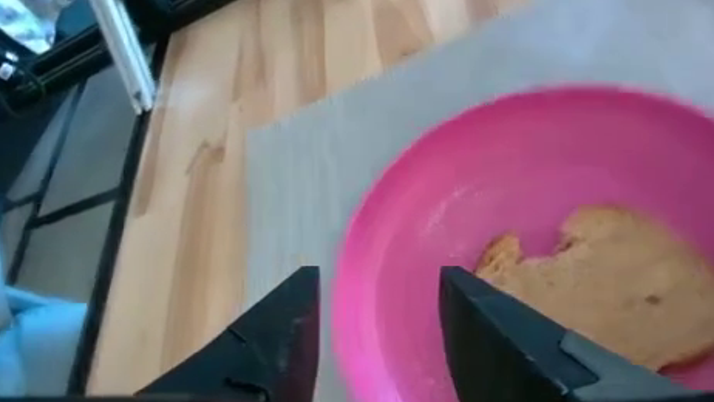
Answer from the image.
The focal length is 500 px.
[request] i need the depth for point (416, 291)
Answer in cm.
[reply] 25.9
[request] Between point (263, 337) and point (36, 337), what's the distance? Answer in cm.
[reply] 39.6
[request] Please compare point (53, 348) and point (263, 337) and say which is nearer to the camera.
[reply] point (263, 337)
[request] which of point (526, 164) and point (175, 95) does the camera see from farther away
[reply] point (175, 95)
[request] need distance point (526, 164) to point (175, 95)
Answer in cm.
[reply] 33.9
